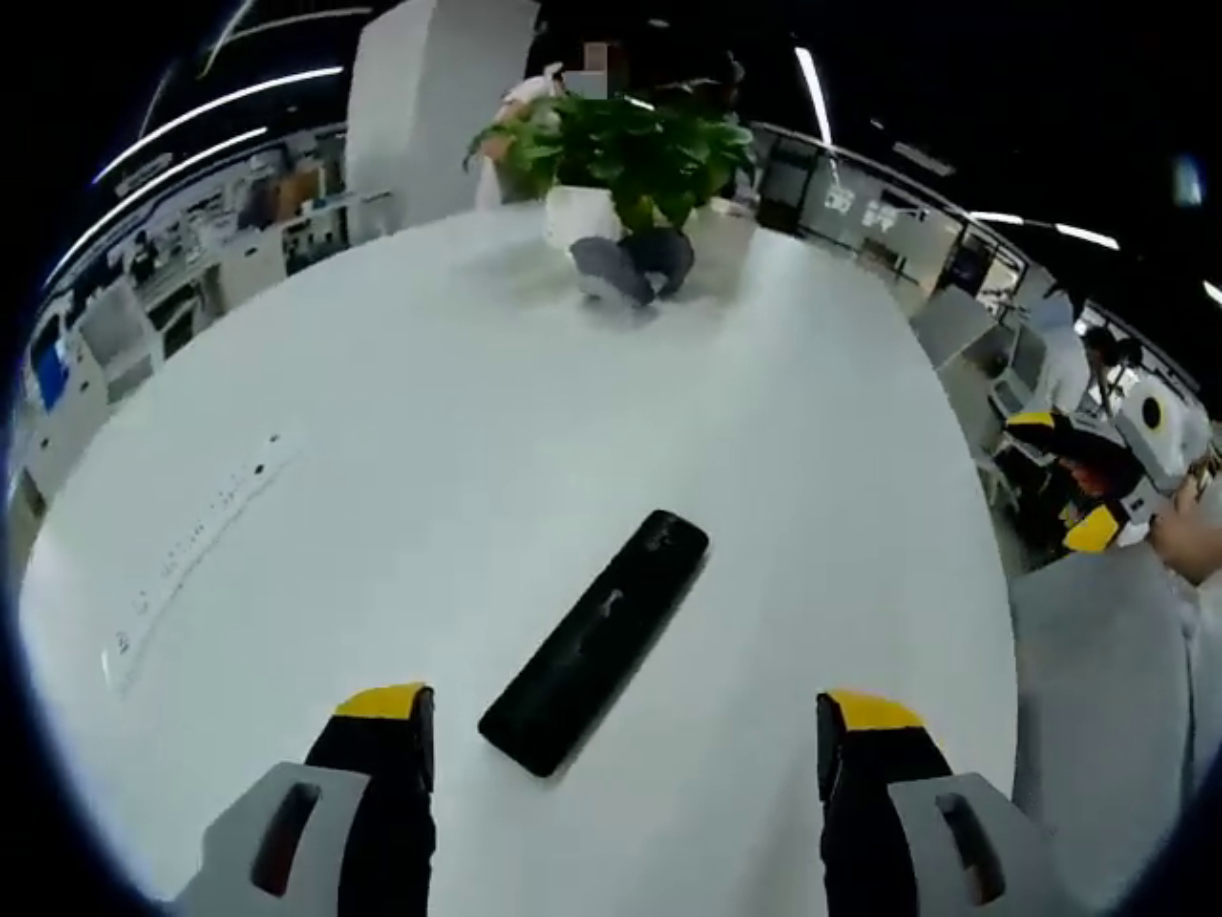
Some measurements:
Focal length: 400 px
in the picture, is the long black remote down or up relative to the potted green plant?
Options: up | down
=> down
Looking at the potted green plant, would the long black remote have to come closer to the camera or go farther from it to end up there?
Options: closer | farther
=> farther
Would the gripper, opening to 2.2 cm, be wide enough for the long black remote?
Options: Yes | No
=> No
